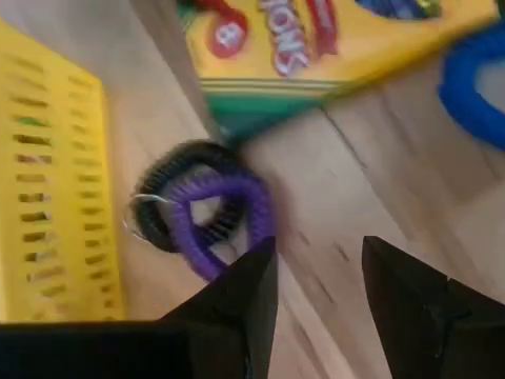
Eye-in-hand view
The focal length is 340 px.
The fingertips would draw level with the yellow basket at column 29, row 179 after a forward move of 0.8 inches.
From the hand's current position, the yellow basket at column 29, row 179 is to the left.
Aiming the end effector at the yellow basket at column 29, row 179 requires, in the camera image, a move up.
